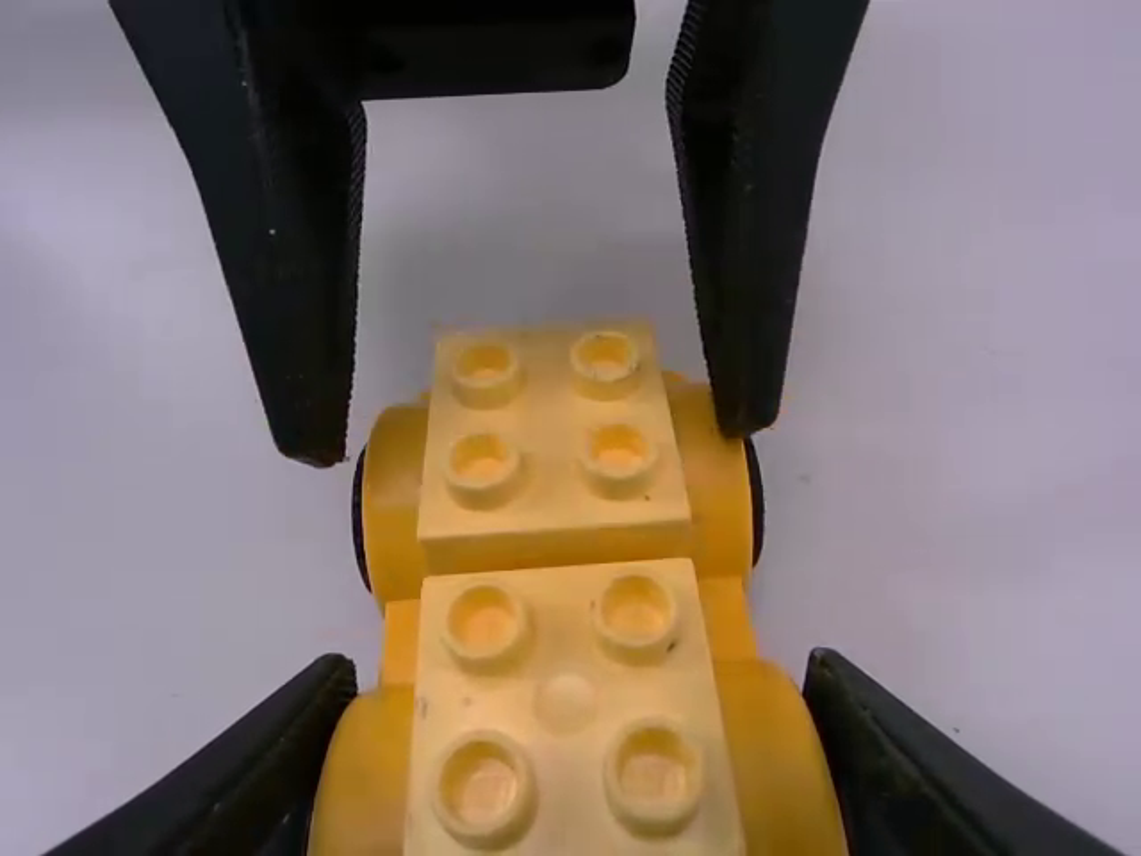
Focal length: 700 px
1. How wide is the pale yellow studded block at column 553, row 462, so I know how far to open the claw? Tell me briefly.
The pale yellow studded block at column 553, row 462: about 3.2 cm.
2. Find the depth of the pale yellow studded block at column 553, row 462. Tell me briefly.
The camera is 8.6 cm from the pale yellow studded block at column 553, row 462.
